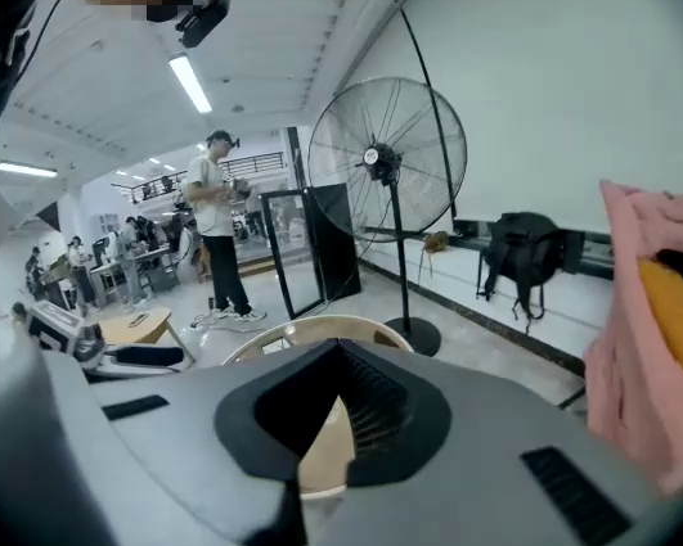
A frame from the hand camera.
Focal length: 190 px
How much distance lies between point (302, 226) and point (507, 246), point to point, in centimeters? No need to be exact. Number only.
143
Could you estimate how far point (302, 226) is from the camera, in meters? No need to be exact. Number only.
1.58
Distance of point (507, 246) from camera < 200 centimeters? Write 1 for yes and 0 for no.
1
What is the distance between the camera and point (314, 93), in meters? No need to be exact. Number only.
2.40
